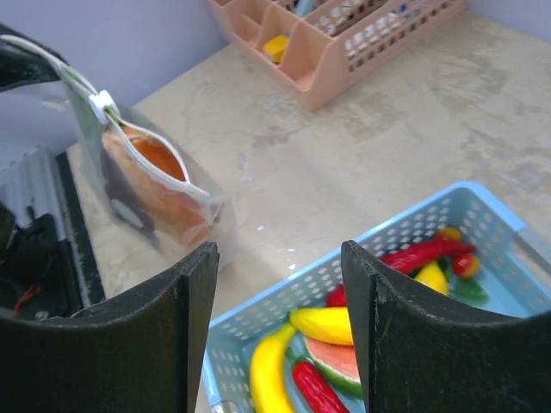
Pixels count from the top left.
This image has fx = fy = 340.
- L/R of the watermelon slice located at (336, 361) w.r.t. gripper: right
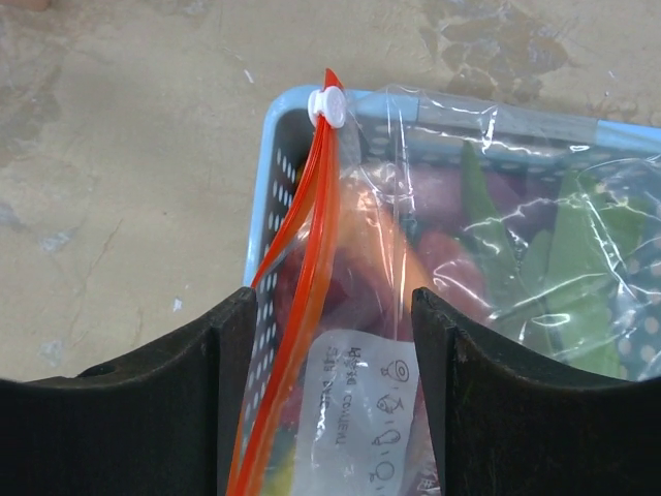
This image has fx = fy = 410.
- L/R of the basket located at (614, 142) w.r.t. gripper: right
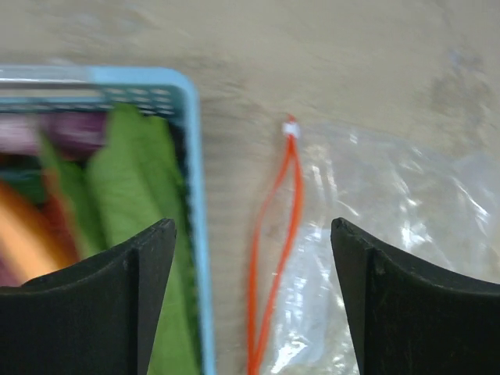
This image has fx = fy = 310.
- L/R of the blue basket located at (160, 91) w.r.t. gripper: left
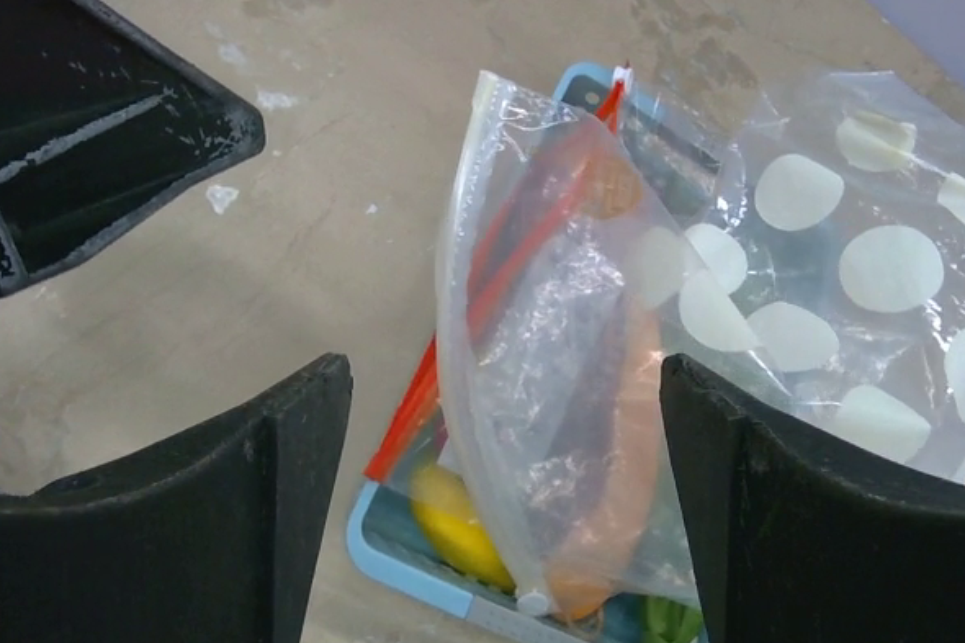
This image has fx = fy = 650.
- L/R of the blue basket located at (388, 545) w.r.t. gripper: left
